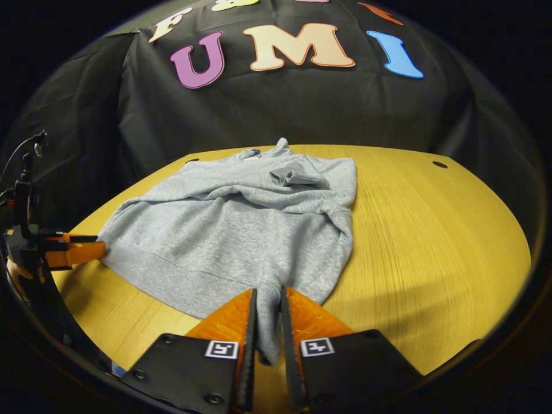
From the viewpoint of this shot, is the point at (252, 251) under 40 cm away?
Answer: Yes.
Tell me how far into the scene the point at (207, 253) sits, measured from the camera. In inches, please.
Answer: About 7.5 in from the camera.
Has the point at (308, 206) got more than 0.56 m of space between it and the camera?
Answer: No.
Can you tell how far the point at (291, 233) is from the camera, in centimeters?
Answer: I'd estimate 19.4 cm.
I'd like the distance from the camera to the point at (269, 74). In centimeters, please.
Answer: About 49.3 cm.
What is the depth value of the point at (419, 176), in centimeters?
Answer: The depth is 34.1 cm.
